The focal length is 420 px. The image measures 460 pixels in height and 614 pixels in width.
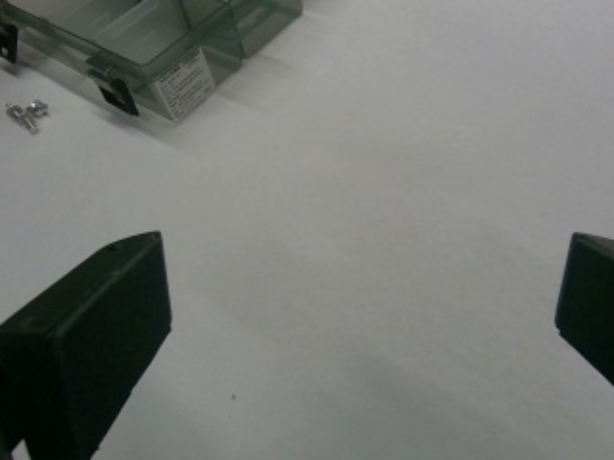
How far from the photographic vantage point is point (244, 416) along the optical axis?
160mm

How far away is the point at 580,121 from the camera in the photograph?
20.8 cm

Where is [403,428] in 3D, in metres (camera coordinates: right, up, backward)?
(0.035, -0.072, -0.150)

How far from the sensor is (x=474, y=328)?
16.4cm

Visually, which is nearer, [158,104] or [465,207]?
[465,207]

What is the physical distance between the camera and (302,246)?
0.640ft

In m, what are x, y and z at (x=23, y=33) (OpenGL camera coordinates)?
(-0.190, 0.133, -0.286)

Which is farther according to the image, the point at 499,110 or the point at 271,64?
the point at 271,64

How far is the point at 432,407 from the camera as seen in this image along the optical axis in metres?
0.152

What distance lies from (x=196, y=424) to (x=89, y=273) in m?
0.109

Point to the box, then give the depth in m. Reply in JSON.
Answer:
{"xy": [146, 45], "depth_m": 0.255}

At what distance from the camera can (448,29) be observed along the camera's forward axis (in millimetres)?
259

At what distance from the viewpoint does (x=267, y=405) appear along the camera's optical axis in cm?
16.1

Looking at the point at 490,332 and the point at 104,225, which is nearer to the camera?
the point at 490,332

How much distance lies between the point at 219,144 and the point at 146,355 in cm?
16.9

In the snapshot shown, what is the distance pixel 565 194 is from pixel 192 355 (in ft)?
0.596

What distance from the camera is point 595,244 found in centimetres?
7.7

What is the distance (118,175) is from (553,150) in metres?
0.230
